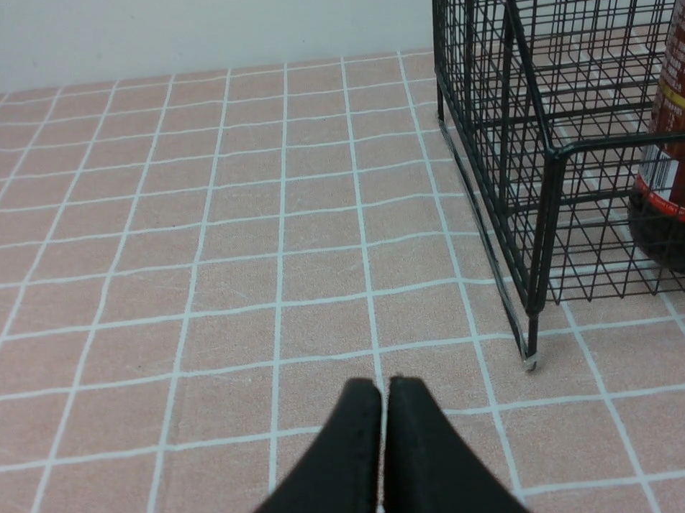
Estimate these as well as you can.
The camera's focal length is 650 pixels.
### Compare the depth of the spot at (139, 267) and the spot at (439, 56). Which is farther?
the spot at (439, 56)

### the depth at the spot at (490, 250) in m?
0.358 m

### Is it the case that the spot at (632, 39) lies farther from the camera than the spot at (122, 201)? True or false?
true

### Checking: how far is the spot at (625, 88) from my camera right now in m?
0.477 m

